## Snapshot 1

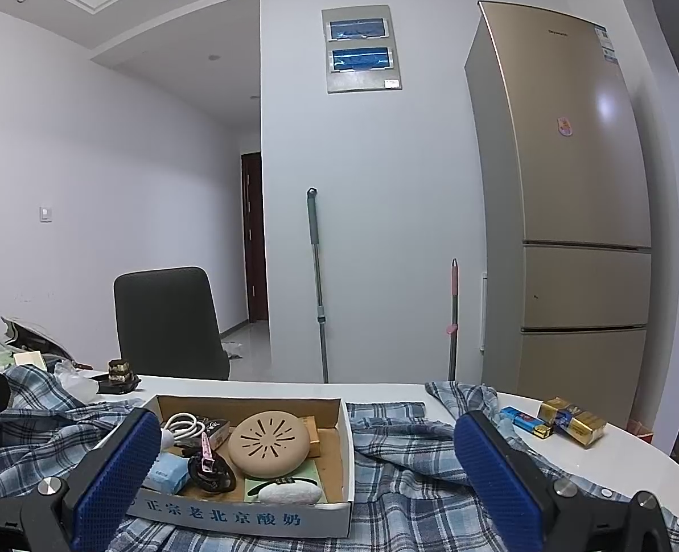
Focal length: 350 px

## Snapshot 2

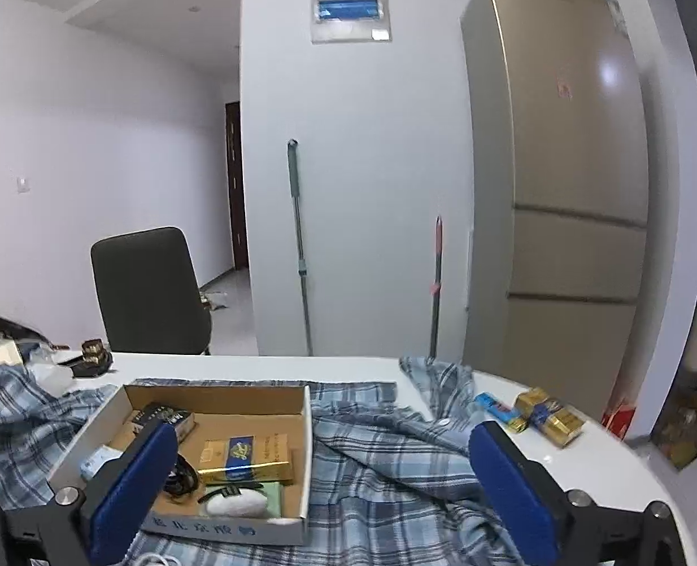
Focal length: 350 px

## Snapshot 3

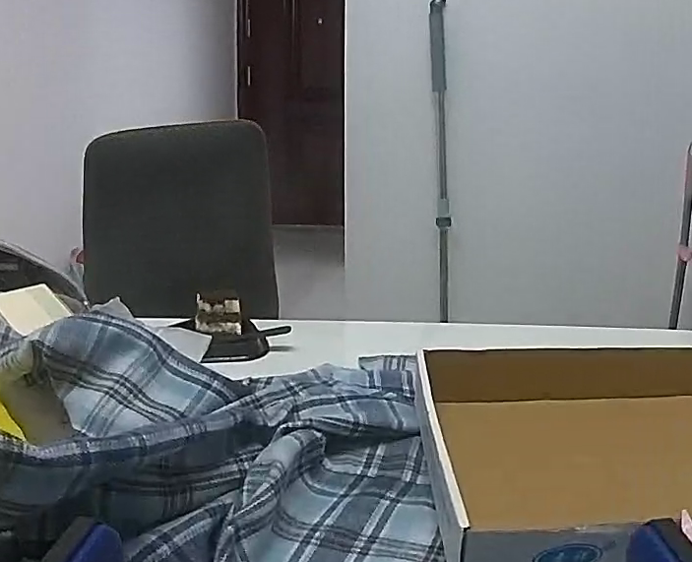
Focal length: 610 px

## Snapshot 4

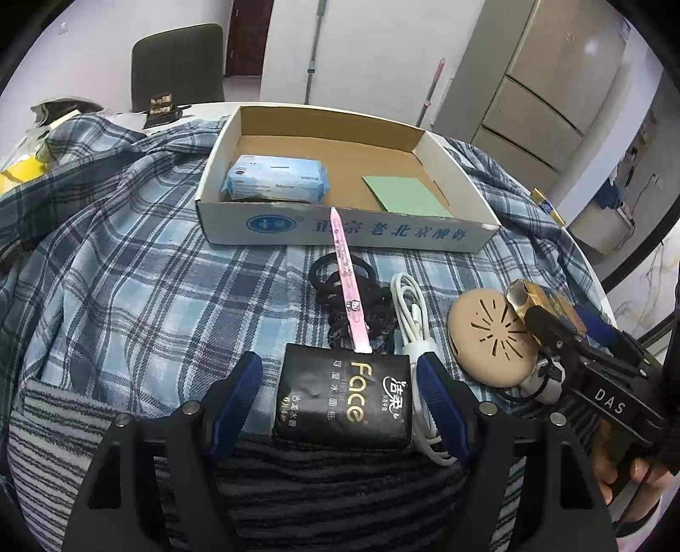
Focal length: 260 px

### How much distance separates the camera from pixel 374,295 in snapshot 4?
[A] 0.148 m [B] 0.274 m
[A] 0.148 m

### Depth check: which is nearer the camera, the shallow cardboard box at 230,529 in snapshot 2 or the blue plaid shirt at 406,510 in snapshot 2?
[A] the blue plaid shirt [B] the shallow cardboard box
[B] the shallow cardboard box

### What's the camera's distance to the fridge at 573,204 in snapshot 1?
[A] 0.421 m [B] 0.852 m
[B] 0.852 m

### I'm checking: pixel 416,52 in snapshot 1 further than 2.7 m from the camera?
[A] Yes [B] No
[B] No

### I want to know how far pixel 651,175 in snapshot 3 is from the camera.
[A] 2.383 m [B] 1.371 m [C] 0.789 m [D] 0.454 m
[B] 1.371 m

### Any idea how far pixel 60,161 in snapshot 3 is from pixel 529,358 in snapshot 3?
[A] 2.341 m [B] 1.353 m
[A] 2.341 m

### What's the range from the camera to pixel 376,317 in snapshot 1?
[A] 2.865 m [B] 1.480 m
[B] 1.480 m

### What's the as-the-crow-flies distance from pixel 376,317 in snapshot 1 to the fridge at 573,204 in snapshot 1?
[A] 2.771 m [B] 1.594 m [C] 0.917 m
[C] 0.917 m

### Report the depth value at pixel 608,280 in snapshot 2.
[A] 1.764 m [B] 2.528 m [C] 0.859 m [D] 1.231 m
[C] 0.859 m

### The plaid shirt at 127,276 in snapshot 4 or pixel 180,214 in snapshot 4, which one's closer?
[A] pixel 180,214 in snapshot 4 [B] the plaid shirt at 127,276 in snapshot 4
[B] the plaid shirt at 127,276 in snapshot 4

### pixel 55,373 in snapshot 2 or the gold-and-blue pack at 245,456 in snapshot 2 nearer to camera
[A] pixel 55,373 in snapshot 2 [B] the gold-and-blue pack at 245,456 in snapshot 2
[B] the gold-and-blue pack at 245,456 in snapshot 2

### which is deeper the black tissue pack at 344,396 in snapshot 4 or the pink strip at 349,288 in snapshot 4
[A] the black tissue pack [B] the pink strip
[B] the pink strip

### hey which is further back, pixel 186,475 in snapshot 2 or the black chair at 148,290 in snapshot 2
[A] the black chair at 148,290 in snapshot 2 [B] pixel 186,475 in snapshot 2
[A] the black chair at 148,290 in snapshot 2

